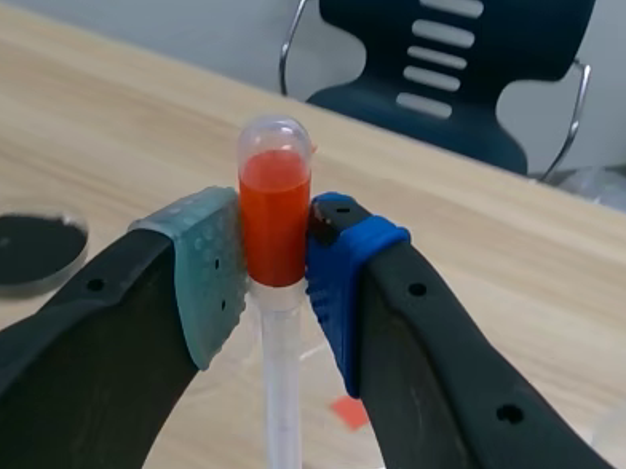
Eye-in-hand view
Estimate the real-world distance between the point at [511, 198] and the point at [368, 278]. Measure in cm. About 48.3 cm.
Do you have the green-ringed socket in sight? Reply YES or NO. NO.
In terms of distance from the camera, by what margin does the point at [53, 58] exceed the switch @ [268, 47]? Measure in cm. I can't see the switch here.
